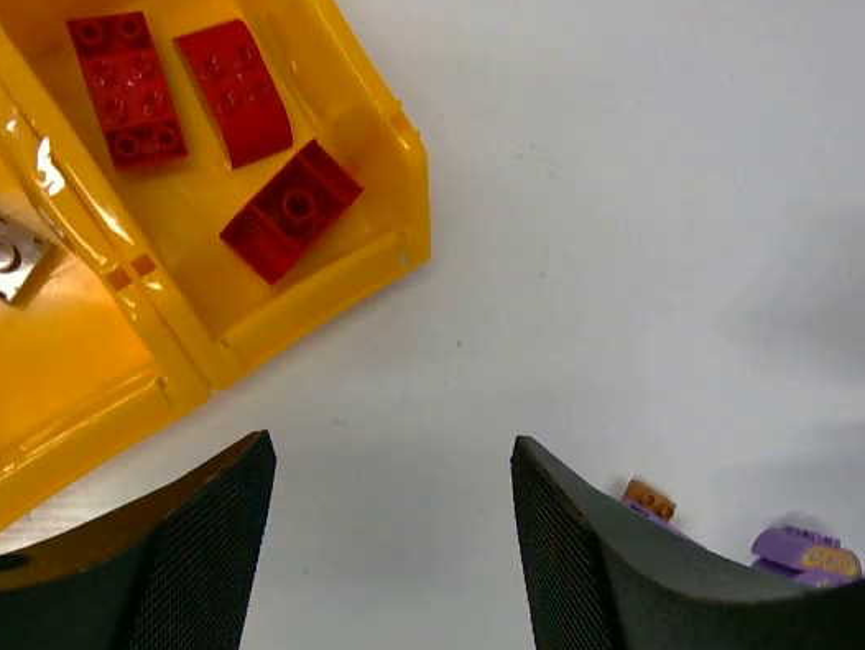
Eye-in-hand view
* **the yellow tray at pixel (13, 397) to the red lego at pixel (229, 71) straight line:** 0.171m
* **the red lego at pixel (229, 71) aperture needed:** 0.032m
